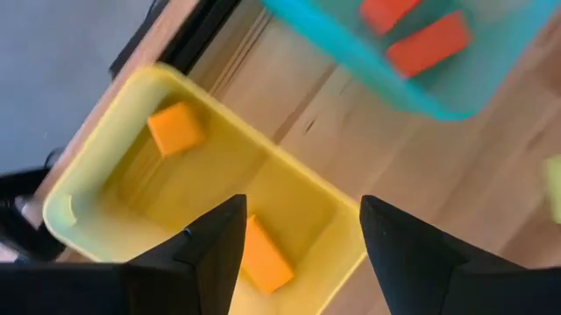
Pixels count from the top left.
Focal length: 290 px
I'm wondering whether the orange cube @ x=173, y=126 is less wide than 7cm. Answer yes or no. Yes.
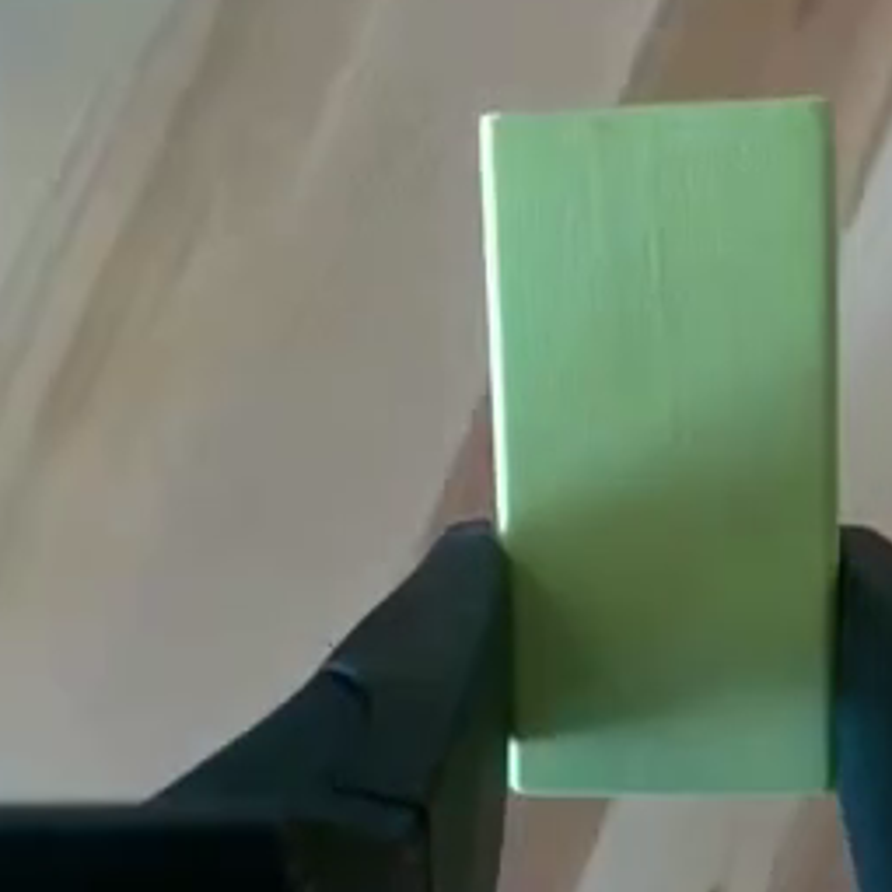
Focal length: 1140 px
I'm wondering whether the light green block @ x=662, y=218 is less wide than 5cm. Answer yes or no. Yes.
